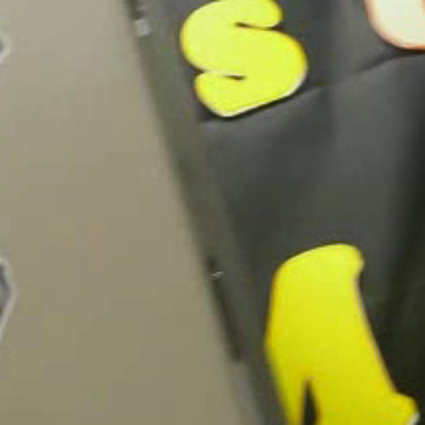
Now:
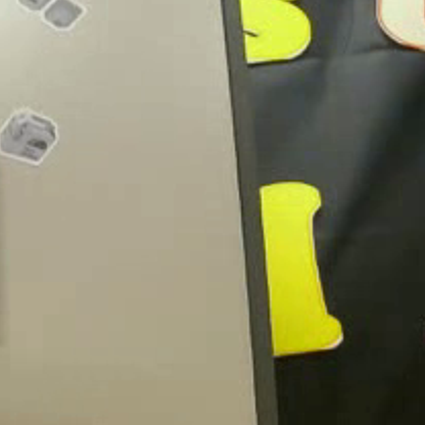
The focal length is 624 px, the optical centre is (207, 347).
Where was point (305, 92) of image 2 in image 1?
[314, 132]
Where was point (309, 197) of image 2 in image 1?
[347, 259]
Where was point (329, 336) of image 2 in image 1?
[402, 417]
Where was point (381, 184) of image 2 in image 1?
out of view
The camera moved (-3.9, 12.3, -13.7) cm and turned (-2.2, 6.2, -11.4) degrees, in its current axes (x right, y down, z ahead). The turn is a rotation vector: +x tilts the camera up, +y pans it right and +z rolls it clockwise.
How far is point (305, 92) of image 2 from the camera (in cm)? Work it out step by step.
In image 1: (314, 132)
Lens distortion: too large to triangulate
Depth by eye ≈ 92.3 cm
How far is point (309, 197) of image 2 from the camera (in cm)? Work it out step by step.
In image 1: (347, 259)
Lens distortion: too large to triangulate
Depth by eye ≈ 93.5 cm
